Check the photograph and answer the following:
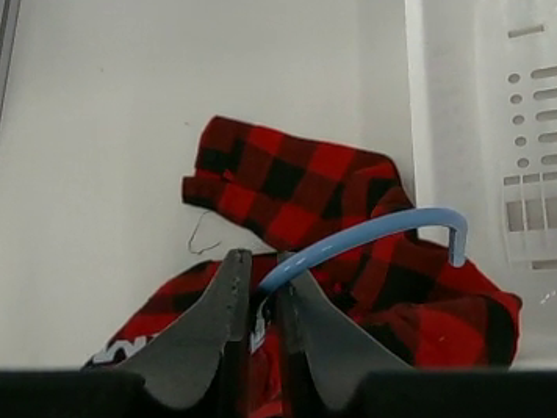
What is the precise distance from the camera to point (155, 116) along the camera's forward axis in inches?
27.94

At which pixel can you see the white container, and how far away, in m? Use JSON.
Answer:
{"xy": [454, 38], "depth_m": 0.471}

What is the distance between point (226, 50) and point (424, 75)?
0.340 meters

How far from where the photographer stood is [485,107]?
51.6 centimetres

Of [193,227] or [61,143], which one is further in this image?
[61,143]

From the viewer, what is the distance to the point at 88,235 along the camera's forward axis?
71.9cm

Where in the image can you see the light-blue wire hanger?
(368, 234)

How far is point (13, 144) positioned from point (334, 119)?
459mm

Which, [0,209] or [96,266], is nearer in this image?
[96,266]

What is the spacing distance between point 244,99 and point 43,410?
25.13 inches

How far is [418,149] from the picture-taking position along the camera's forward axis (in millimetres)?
388

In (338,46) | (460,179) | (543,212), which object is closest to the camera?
(460,179)

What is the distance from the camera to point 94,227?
2.353 ft

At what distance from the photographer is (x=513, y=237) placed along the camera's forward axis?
48.8 cm

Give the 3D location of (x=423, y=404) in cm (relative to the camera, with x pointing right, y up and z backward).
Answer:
(0.8, -1.1, -3.3)

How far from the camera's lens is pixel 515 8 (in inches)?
20.51

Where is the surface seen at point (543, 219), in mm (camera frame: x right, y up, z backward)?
(207, -8, -481)

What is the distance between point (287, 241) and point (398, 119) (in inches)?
6.15

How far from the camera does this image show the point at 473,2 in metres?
0.531
